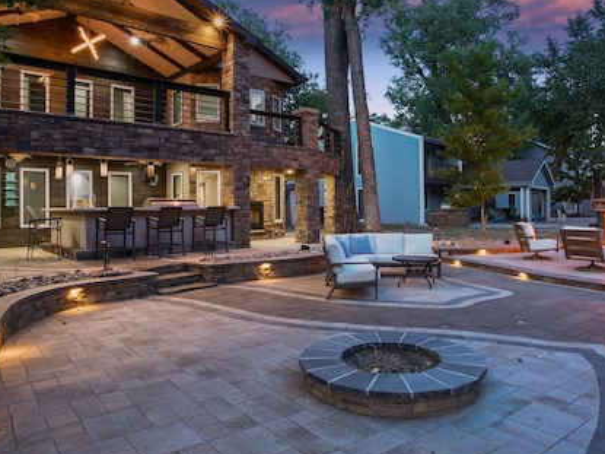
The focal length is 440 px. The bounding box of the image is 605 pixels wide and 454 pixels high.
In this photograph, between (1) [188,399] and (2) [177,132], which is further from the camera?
(2) [177,132]

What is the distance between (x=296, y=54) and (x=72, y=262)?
2561cm

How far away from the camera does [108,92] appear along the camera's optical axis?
14.2 meters

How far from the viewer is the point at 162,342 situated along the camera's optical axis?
4.85 meters

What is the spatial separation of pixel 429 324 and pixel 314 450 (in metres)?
3.11

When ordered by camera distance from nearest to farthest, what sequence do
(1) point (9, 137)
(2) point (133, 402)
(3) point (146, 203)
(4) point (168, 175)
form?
(2) point (133, 402), (1) point (9, 137), (3) point (146, 203), (4) point (168, 175)

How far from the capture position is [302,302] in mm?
6778

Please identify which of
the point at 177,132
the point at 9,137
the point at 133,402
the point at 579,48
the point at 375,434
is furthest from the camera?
the point at 579,48

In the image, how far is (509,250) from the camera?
476 inches

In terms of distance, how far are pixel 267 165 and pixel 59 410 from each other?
10158 mm

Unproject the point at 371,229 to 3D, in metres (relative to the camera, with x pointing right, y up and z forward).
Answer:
(1.96, -0.09, 12.50)

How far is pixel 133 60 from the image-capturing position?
1517 centimetres

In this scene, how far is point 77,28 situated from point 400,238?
11772 mm

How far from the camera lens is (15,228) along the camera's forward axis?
509 inches

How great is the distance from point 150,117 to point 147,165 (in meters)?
1.95

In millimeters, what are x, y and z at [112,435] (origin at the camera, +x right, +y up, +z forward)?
(-1190, -1312, 2802)

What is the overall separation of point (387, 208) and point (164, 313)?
19456 millimetres

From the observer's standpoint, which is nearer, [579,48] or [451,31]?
[579,48]

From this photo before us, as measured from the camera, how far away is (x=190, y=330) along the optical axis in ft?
17.4

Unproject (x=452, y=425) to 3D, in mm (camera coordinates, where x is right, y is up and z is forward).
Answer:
(997, -1314, 2910)

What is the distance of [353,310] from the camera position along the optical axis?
20.3 feet

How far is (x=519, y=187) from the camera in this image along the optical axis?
28340mm

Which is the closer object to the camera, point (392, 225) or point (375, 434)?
point (375, 434)
